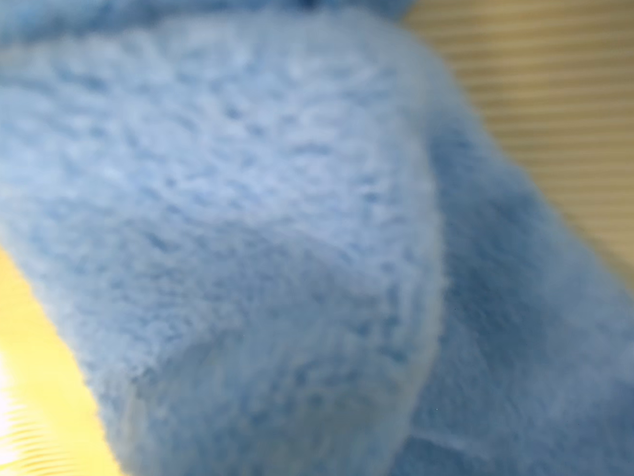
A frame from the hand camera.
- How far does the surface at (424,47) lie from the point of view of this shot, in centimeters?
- approx. 7.5 centimeters
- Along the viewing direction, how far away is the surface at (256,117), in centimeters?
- approx. 7.4 centimeters
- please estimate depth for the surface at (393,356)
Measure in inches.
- approx. 3.6 inches
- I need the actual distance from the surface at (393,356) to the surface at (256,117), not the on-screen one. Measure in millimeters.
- approx. 68 millimeters
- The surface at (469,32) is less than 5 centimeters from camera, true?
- no
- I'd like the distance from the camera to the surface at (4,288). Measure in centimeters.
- approx. 8.8 centimeters
